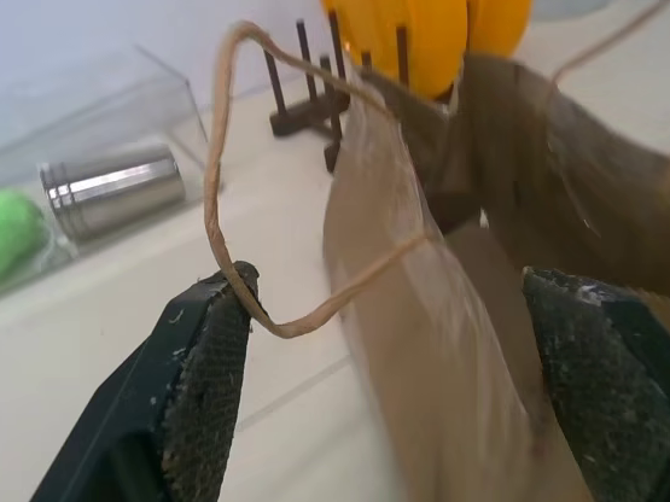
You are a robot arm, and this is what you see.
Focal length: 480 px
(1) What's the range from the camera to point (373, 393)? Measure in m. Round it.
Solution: About 0.23 m.
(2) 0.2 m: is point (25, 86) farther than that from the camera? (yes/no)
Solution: Yes.
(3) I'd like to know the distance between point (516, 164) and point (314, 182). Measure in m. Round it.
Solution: About 0.19 m.
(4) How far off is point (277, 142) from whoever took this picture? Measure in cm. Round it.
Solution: About 45 cm.
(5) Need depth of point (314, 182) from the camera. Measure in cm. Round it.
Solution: About 38 cm.
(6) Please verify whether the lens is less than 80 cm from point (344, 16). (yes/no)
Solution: Yes.
